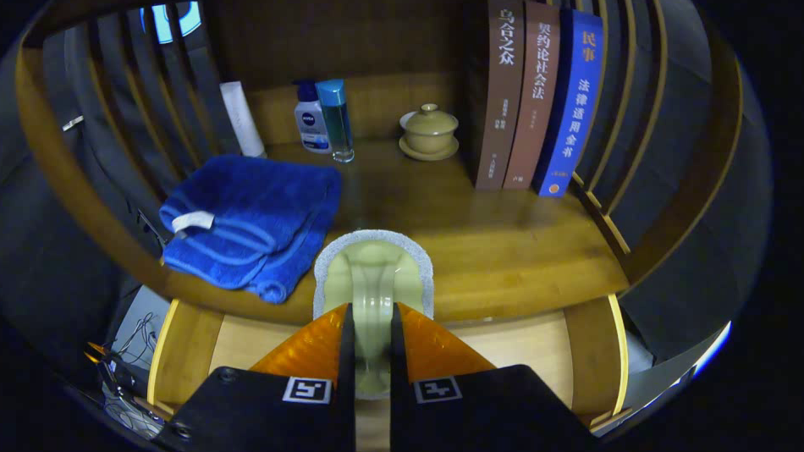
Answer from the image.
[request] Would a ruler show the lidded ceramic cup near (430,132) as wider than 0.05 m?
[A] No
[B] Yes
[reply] [B] Yes
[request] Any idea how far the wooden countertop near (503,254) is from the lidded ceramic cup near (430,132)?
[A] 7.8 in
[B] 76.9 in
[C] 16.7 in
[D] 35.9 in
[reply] [A] 7.8 in
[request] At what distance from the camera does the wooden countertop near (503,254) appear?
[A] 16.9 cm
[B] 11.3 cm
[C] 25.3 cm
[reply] [C] 25.3 cm
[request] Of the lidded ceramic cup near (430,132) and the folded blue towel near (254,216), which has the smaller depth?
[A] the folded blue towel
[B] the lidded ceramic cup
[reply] [A] the folded blue towel
